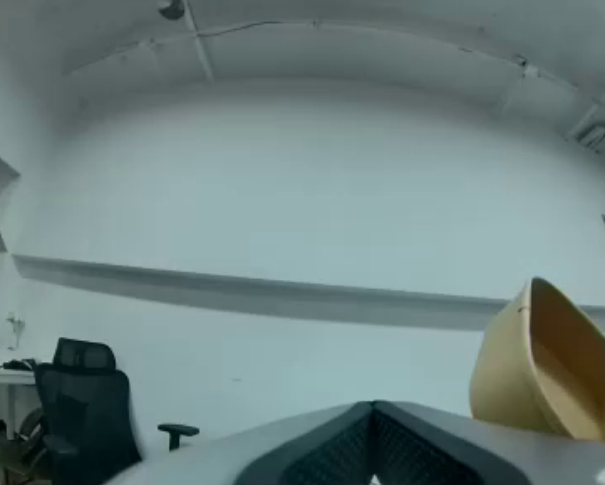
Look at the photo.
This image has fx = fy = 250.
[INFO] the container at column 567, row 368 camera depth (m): 0.11
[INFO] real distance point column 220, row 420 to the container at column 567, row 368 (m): 1.46
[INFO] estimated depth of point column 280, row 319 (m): 1.30
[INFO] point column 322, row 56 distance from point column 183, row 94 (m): 1.13
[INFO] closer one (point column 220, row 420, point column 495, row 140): point column 220, row 420
